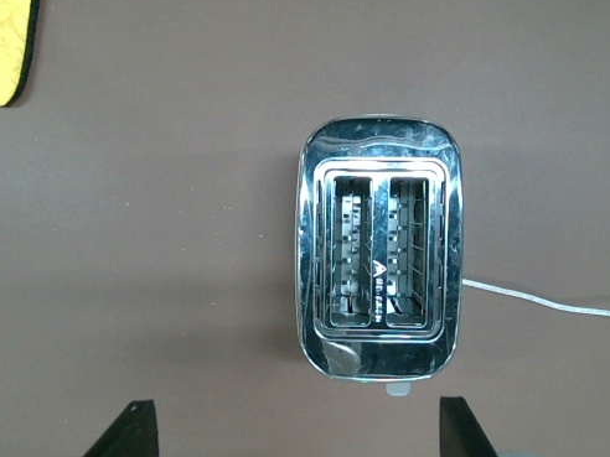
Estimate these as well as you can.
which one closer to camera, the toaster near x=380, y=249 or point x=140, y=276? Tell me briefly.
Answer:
Closer: the toaster near x=380, y=249
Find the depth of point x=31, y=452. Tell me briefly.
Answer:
26.2 in or so.
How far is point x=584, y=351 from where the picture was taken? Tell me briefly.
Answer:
It's roughly 23.6 in from the lens.
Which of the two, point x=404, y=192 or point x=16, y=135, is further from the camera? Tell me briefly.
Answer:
The farther one is point x=16, y=135.
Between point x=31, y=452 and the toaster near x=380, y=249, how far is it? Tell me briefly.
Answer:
Around 22.6 in.
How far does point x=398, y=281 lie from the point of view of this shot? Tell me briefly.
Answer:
It's about 19.5 in away.
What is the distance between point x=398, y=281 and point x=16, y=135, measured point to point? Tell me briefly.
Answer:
Approximately 21.1 in.
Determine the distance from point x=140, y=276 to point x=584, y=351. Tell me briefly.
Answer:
Somewhere around 23.2 in.
